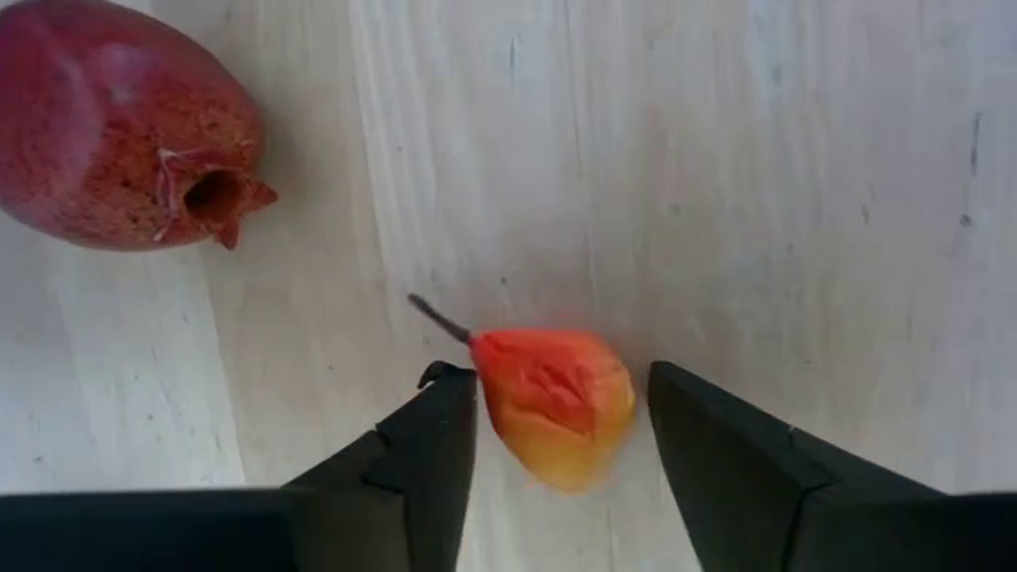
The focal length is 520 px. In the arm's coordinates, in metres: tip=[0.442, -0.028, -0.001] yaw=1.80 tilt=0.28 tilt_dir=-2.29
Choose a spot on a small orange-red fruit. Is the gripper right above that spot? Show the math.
Small orange-red fruit: at (553, 409)
Going straight down, the gripper lands at: (560, 380)
Offset right in the picture ≈ 0.001 m
Offset up in the picture ≈ 0.000 m
Picture right, in the arm's axes = (cos(yaw), sin(yaw)) = (cos(1.80), sin(1.80)) = (-0.227, 0.974)
Picture up, in the arm's axes = (-sin(yaw), cos(yaw)) = (-0.974, -0.227)
Move = offset right · picture right + offset up · picture up = 0.001 · (-0.227, 0.974) + 0.000 · (-0.974, -0.227) = (0.000, 0.001) m
Target = tip + move = (0.442, -0.028) + (0.000, 0.001) = (0.442, -0.027) m
Length of the move = √(0.000² + 0.001²) = 0.001 m
Lined up (within 0.02 m)? 0.001 < 0.02, so yes
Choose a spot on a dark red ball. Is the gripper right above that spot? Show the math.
Dark red ball: at (118, 129)
Going straight down, the gripper lands at: (560, 380)
Offset right in the picture ≈ -0.069 m
Offset up in the picture ≈ 0.049 m
Picture right, in the arm's axes = (cos(yaw), sin(yaw)) = (cos(1.80), sin(1.80)) = (-0.227, 0.974)
Picture up, in the arm's axes = (-sin(yaw), cos(yaw)) = (-0.974, -0.227)
Move = offset right · picture right + offset up · picture up = -0.069 · (-0.227, 0.974) + 0.049 · (-0.974, -0.227) = (-0.032, -0.078) m
Target = tip + move = (0.442, -0.028) + (-0.032, -0.078) = (0.410, -0.106) m
Length of the move = √((-0.032)² + (-0.078)²) = 0.084 m
Lined up (within 0.02 m)? 0.084 ≥ 0.02, so no
